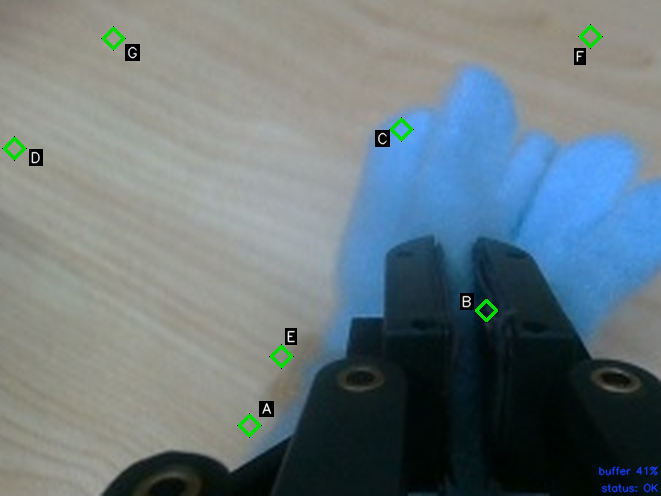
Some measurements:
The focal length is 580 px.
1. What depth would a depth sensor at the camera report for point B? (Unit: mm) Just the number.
89
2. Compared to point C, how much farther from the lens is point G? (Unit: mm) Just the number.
42
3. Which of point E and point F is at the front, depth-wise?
point E
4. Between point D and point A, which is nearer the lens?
point A
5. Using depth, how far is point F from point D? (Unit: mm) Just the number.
210
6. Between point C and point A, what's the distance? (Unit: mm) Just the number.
105
